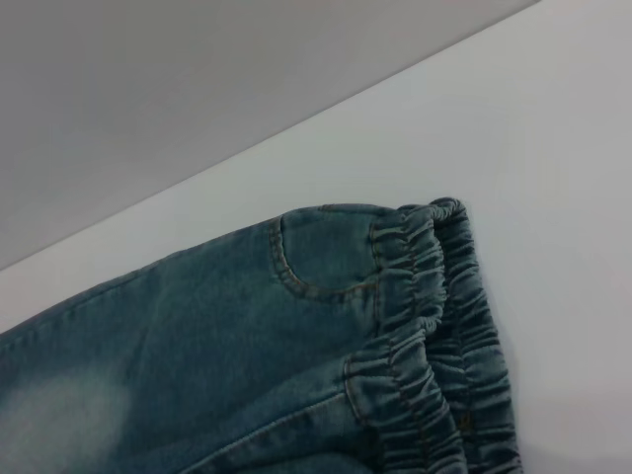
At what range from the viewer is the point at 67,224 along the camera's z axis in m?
0.561

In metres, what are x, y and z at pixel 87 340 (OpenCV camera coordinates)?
(-0.187, 0.081, 0.478)

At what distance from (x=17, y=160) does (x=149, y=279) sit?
14.1 cm

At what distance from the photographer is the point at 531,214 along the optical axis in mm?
322

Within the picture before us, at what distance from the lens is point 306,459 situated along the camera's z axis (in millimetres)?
309

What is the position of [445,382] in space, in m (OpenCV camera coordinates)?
(0.060, 0.071, 0.295)

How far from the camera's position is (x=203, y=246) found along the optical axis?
0.446 metres

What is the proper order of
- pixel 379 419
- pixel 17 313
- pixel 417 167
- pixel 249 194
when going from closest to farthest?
pixel 379 419, pixel 417 167, pixel 249 194, pixel 17 313

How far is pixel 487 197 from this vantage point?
13.47 inches

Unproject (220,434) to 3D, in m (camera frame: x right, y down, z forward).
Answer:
(-0.057, 0.110, 0.335)

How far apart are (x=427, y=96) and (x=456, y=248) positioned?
0.126 meters

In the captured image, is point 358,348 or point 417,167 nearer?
point 358,348

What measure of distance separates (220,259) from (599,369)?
0.257m

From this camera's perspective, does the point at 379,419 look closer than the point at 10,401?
Yes

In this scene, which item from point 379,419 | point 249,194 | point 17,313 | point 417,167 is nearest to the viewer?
point 379,419

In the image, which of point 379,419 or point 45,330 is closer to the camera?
point 379,419

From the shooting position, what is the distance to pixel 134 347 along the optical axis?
441 millimetres

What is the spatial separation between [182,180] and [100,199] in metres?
0.078

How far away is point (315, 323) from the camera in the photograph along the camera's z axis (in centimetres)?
35.6

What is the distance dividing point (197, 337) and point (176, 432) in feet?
0.204

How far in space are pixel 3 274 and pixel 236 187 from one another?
0.305 metres

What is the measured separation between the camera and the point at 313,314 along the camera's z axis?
359 mm

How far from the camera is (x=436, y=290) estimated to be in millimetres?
313
